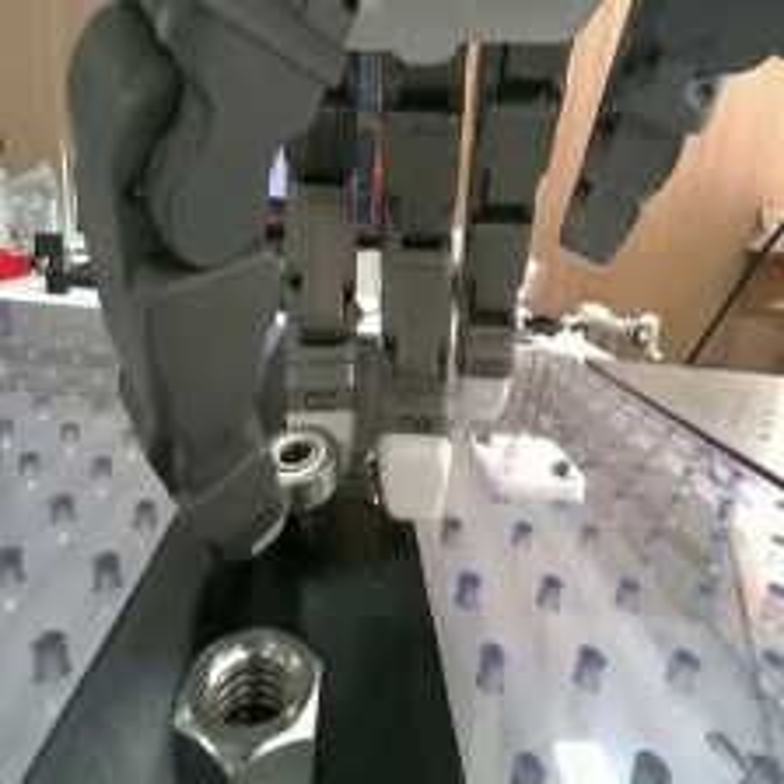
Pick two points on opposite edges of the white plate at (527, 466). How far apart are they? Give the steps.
True size ≈ 4.0 cm
Edge pixels: (479, 463), (580, 471)
Size in the image = √((580 - 479)² + (471 - 463)²) = 101 px
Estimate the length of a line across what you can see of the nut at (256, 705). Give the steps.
True size ≈ 1.8 cm
Edge pixels: (176, 705), (316, 705)
Size in the image = 316 - 176 = 140 px
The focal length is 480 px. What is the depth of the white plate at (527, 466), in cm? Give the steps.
Depth = focal length · true size / size in the image = 480 · 4.0 / 101 = 19.0 cm
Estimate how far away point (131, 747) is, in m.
0.076
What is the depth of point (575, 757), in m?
0.093
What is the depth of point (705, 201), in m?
2.722
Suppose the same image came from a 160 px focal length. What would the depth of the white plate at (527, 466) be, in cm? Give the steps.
Depth = focal length · true size / size in the image = 160 · 4.0 / 101 = 6.3 cm
